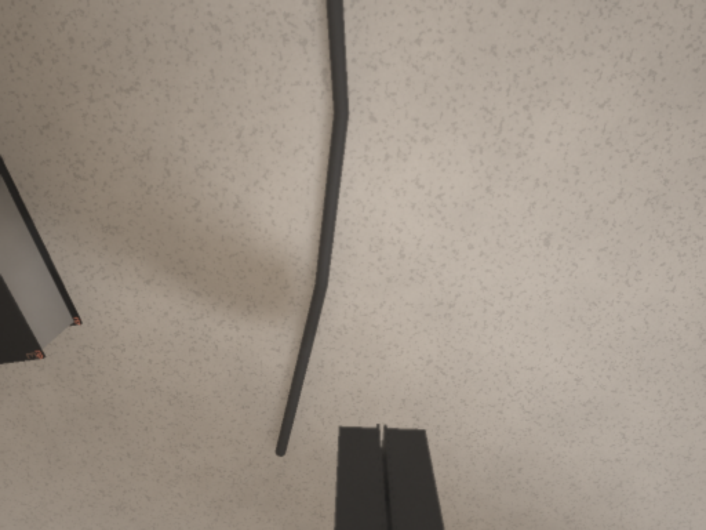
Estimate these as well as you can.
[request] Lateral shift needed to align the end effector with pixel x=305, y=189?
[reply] Left by 0.8 inches
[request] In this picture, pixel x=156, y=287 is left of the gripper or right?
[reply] Left
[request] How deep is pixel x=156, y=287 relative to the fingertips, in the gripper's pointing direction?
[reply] Roughly 1.9 inches
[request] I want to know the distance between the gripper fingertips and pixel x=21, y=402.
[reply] Roughly 5.6 inches
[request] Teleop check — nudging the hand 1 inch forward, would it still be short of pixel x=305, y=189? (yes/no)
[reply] Yes
